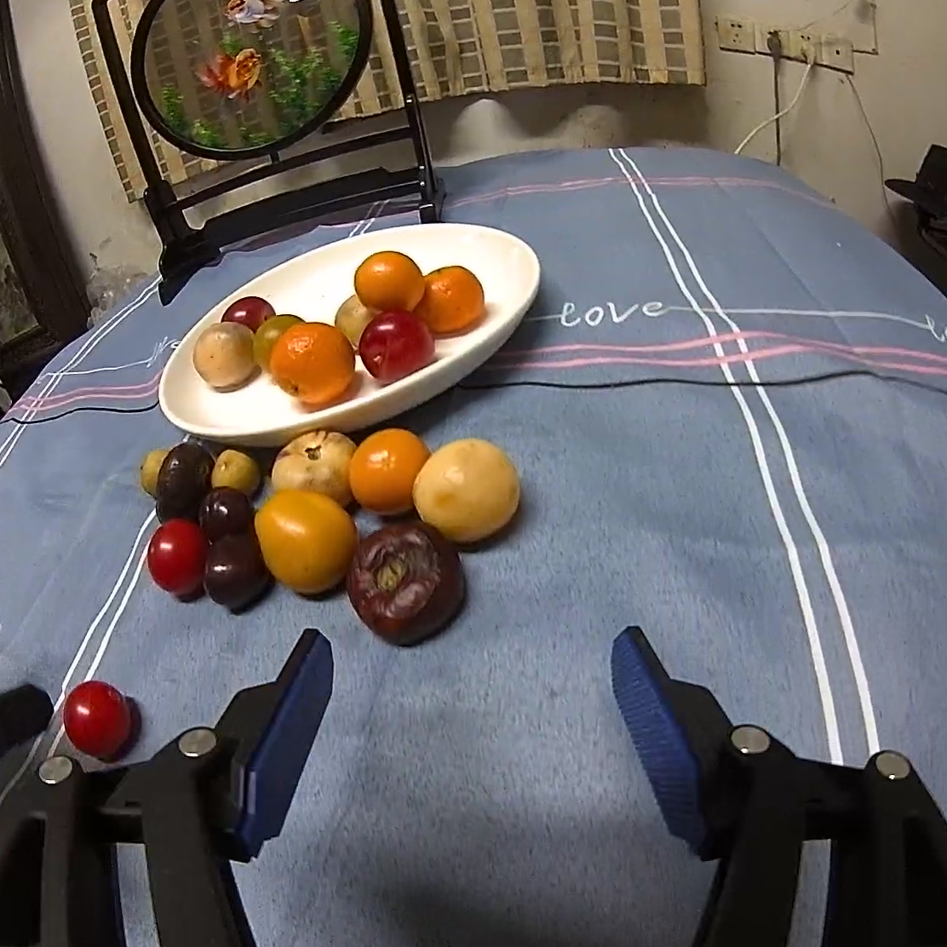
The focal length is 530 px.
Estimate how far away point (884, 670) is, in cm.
12.8
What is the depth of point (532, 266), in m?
0.289
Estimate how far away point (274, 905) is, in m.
0.115
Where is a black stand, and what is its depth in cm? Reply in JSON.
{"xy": [261, 110], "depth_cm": 43.3}
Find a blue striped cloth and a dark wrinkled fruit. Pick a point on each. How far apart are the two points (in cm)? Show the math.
Blue striped cloth: at (779, 502), depth ≈ 18.5 cm
Dark wrinkled fruit: at (405, 583), depth ≈ 17.3 cm
Difference in the image plane ≈ 14.8 cm
Depth difference = 18.5 - 17.3 = 1.2 cm
Straight-line distance = √(difference in the image plane² + depth difference²) = √(14.8² + 1.2²) = 14.8 cm
